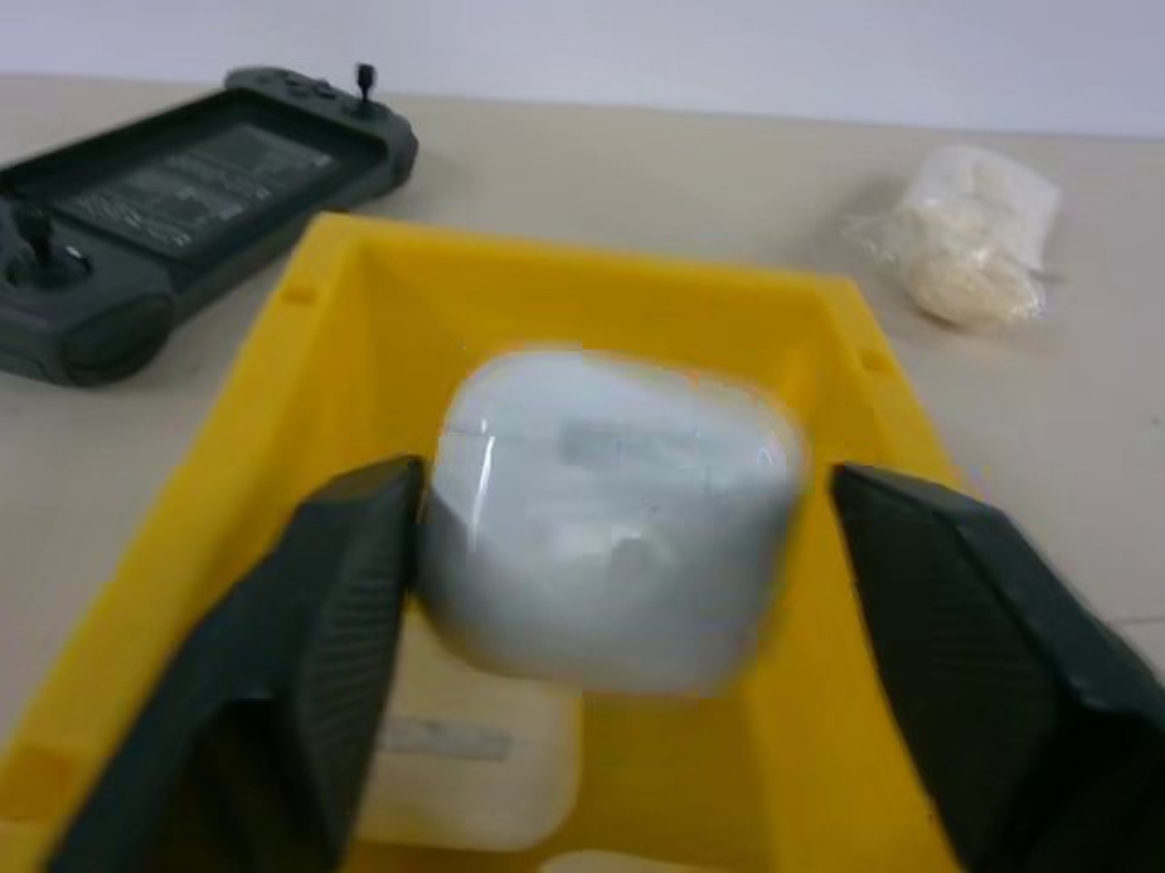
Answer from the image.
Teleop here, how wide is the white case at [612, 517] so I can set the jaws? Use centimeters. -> 4.7
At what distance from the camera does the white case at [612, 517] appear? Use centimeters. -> 8.8
